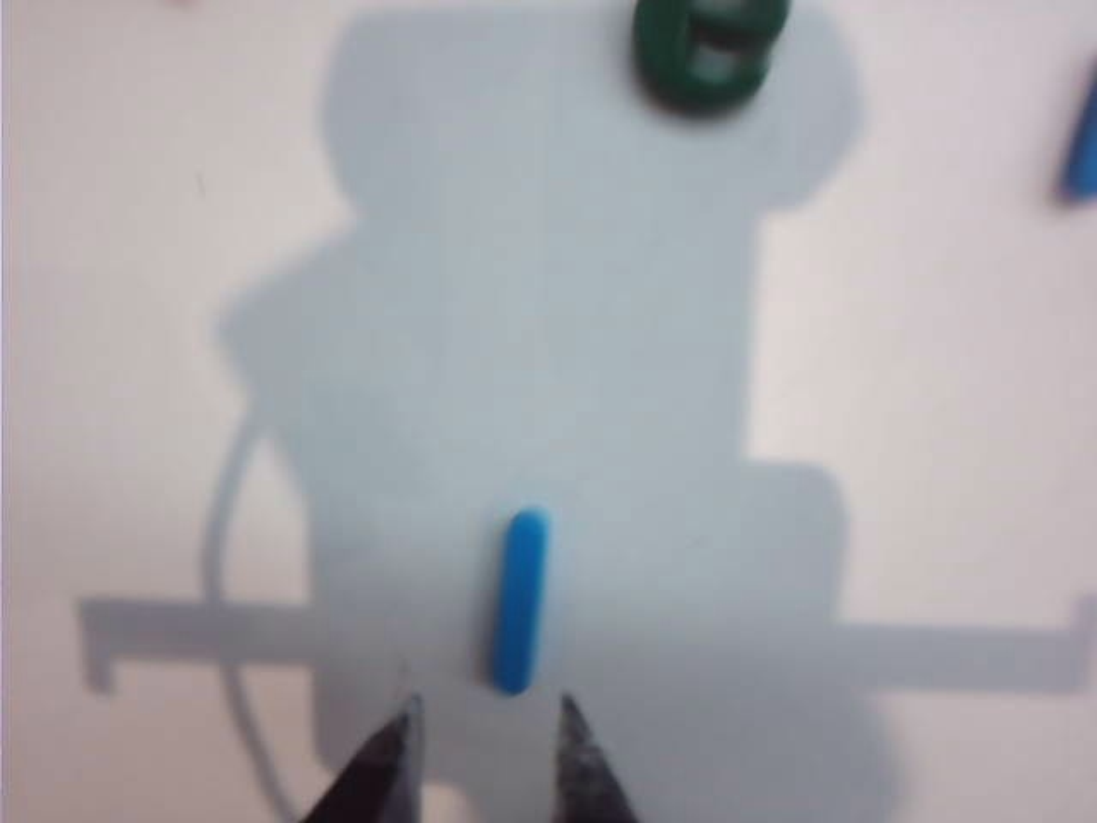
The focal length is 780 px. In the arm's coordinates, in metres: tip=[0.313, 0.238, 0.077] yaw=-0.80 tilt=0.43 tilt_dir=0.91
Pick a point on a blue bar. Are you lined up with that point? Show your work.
Blue bar: pixel (527, 535)
Going straight down, the gripper lands at: (523, 600)
Error right in the image ≈ 0.001 m
Error up in the image ≈ 0.011 m
Image right, in the arm's axes = (cos(yaw), sin(yaw)) = (cos(-0.80), sin(-0.80)) = (0.697, -0.717)
Image up, in the arm's axes = (-sin(yaw), cos(yaw)) = (0.717, 0.697)
Move = error right · image right + error up · image up = 0.001 · (0.697, -0.717) + 0.011 · (0.717, 0.697) = (0.009, 0.007) m
Target = tip + move = (0.313, 0.238) + (0.009, 0.007) = (0.322, 0.245) m
Length of the move = √(0.009² + 0.007²) = 0.011 m
Lined up (within 0.02 m)? 0.011 < 0.02, so yes
